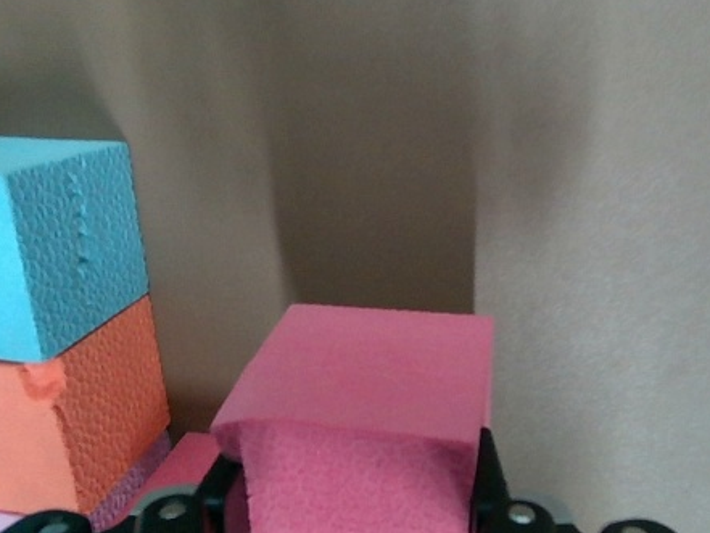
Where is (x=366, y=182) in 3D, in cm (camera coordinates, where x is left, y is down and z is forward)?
(-0.4, -2.8, 21.0)

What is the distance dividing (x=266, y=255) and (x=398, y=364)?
0.09 m

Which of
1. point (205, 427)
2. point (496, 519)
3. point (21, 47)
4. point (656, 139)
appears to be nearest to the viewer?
point (496, 519)

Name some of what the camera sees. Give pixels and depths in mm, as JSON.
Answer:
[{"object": "dark pink block", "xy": [358, 461], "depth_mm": 130}]

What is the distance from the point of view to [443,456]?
12.5cm

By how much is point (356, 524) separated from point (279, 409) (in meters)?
0.03

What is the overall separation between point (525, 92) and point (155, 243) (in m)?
0.14

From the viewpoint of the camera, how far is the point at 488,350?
0.507ft

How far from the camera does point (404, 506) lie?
0.13 metres

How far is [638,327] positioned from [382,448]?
0.386 feet

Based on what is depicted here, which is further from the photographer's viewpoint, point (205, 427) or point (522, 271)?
point (205, 427)

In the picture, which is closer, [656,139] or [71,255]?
[656,139]

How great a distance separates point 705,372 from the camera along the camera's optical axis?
202 millimetres

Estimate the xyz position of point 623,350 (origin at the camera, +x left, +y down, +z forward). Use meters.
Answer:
(-0.092, 0.029, 0.207)

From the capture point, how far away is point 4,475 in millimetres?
217

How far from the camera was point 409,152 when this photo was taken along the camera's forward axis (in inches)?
7.98

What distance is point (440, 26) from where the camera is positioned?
187mm

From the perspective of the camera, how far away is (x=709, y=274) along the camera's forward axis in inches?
7.51
